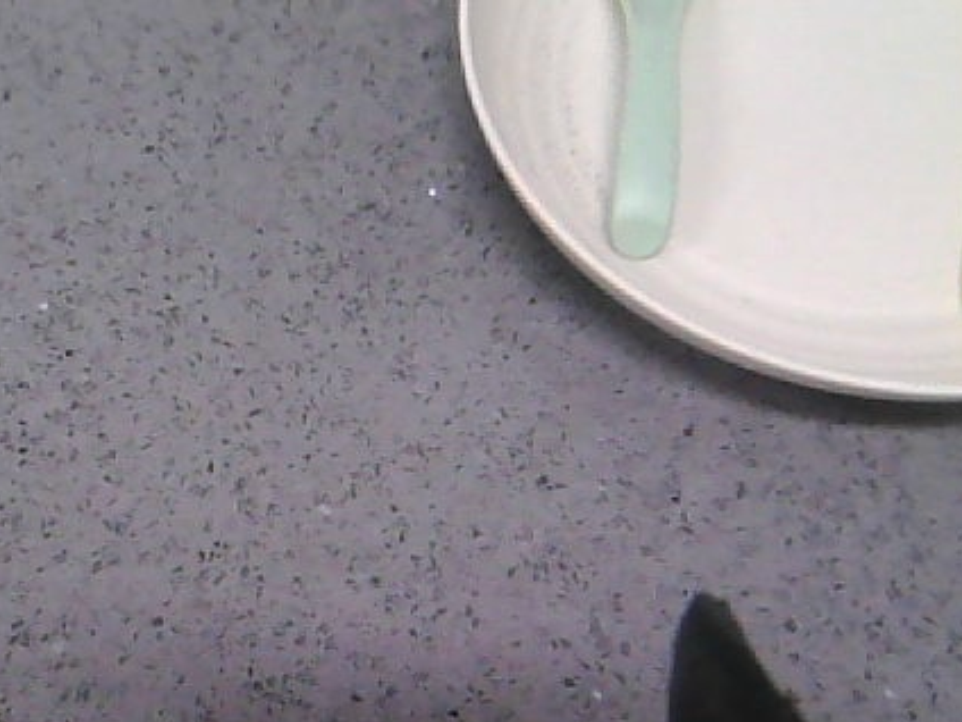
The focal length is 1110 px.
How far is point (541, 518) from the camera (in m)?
0.278
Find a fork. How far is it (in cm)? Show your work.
Location: (645, 180)
Edges: (620, 127), (677, 130)
Size in pixels = √((677 - 620)² + (130 - 127)²) = 57 px
Physical size ≈ 1.5 cm
Depth = focal length × physical size / size in pixels = 1110 × 1.5 / 57 = 29.2 cm
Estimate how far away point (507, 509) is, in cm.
28.0
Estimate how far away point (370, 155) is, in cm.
32.3
